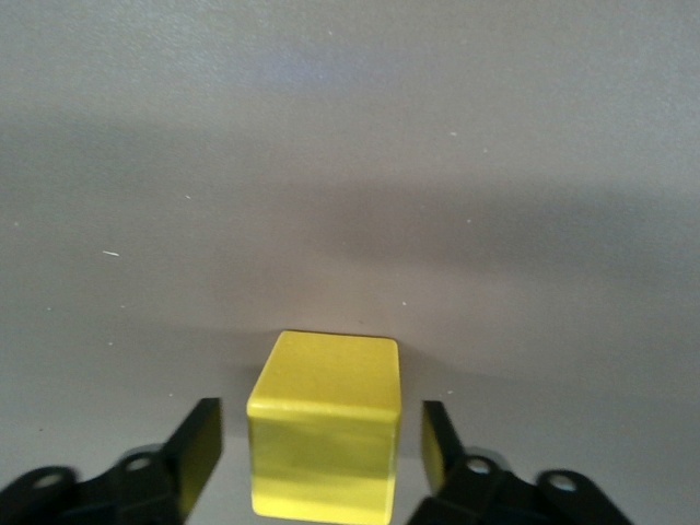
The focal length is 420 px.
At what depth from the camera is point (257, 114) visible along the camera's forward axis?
15.3 centimetres

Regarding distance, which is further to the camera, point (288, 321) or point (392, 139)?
point (288, 321)

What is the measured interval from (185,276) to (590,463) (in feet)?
0.657

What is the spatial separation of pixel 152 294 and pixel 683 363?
225 millimetres

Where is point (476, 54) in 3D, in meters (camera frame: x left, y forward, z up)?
(-0.042, 0.142, 0.071)

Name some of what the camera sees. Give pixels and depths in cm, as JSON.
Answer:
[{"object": "block", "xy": [325, 436], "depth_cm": 13.8}]

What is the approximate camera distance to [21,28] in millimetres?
148

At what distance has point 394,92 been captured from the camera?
0.484ft

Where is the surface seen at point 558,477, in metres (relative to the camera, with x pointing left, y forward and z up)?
(-0.050, 0.102, -0.052)

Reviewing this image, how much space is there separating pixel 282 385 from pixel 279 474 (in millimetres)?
30

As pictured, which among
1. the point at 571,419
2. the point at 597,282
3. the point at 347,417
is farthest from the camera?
the point at 571,419

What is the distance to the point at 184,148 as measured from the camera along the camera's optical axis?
0.158 metres

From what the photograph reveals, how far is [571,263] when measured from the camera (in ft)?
0.536

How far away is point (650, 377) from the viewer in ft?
0.582

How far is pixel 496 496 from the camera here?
100 millimetres

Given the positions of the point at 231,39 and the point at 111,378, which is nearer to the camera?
the point at 231,39

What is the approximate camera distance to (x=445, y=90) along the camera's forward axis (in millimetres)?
146

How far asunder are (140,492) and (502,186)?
0.477 ft
